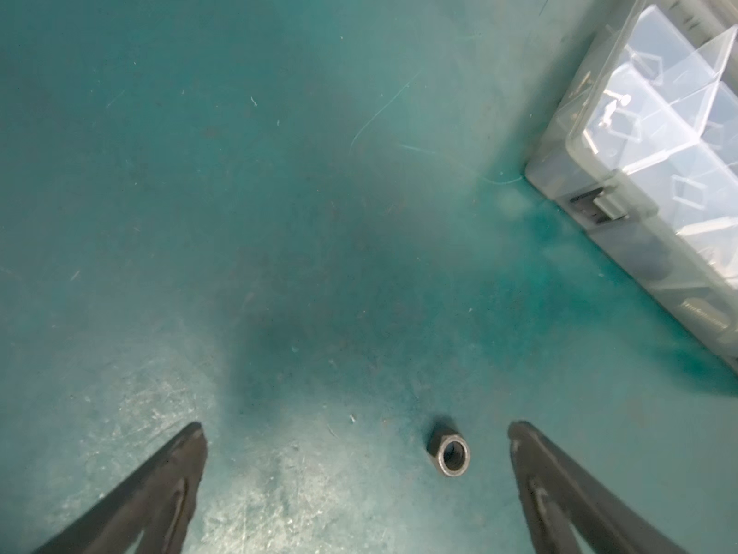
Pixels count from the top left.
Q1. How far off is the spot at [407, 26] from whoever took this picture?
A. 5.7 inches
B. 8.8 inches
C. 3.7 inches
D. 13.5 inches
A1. B

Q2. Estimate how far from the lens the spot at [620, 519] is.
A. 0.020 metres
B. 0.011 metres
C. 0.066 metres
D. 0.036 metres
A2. C

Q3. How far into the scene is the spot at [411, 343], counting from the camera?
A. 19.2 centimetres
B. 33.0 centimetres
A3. A

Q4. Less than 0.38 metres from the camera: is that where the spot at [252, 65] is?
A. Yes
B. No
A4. A

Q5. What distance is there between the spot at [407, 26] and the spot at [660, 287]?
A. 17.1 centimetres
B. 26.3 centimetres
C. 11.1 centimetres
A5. B

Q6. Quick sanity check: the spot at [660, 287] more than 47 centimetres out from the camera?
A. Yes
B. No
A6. B

